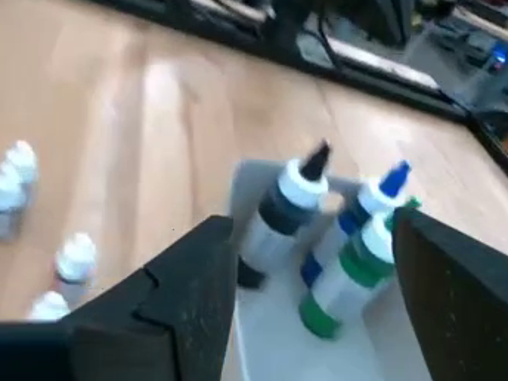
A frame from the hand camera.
What advance is still needed to bring the fingertips level with the black-labelled bottle near (290, 201), in inches? Roughly is fine.
Answer:
6 inches.
